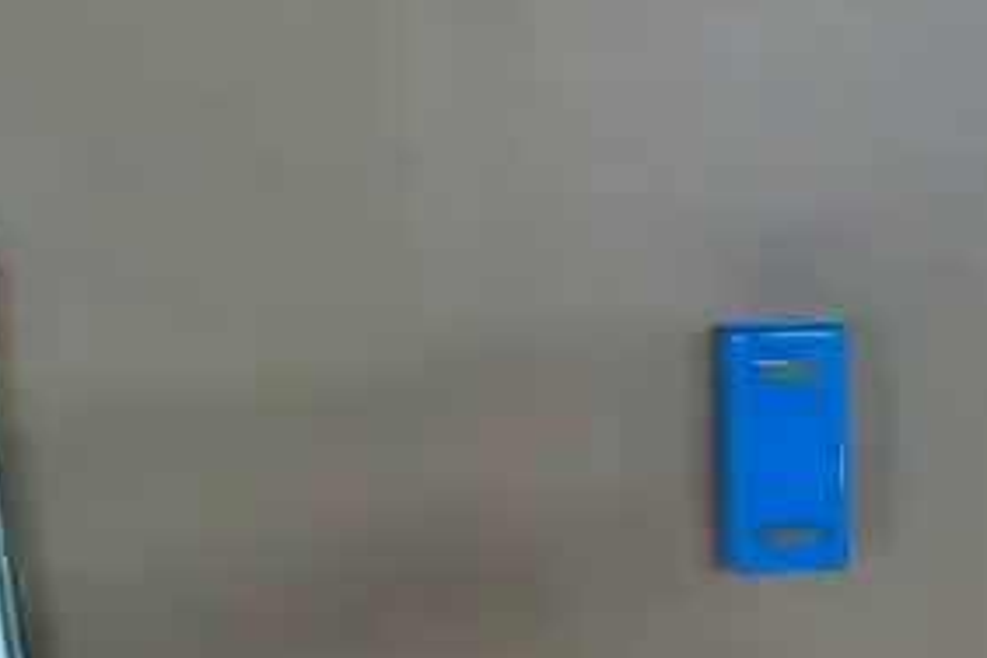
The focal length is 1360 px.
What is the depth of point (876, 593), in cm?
62.2
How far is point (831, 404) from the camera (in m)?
0.585
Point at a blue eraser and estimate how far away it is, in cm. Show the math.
Pixel: (782, 372)
Edge pixels: (782, 323), (782, 572)
Size in the image = 572 - 323 = 249 px
Actual size ≈ 11.0 cm
Depth = focal length × actual size / size in the image = 1360 × 11.0 / 249 = 60.1 cm
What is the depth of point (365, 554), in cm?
62.4
